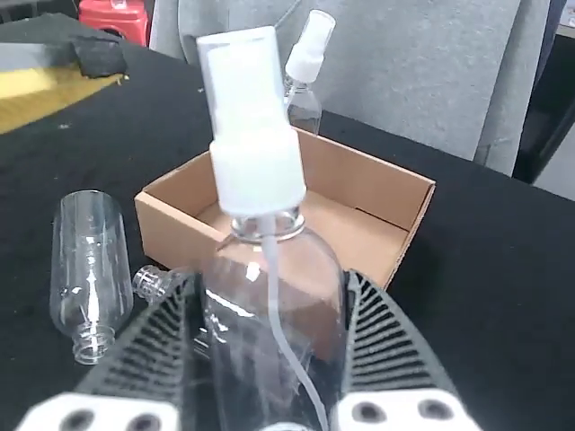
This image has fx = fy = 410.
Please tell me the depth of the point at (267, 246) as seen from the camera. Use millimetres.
108 millimetres
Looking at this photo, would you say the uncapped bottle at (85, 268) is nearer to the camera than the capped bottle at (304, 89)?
yes
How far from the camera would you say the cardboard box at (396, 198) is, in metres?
0.320 metres
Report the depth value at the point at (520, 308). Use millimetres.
278 millimetres
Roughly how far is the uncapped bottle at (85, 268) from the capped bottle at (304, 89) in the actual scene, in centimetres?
18.6 centimetres
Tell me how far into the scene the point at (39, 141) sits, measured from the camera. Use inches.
14.9 inches
